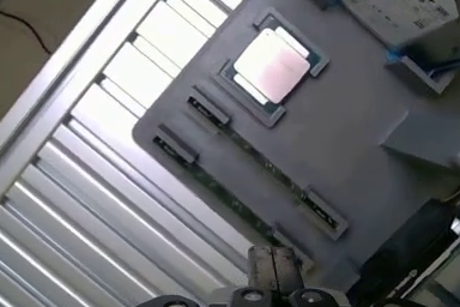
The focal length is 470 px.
How broad is the square processor (mm)? Answer in JSON.
=> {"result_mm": 43}
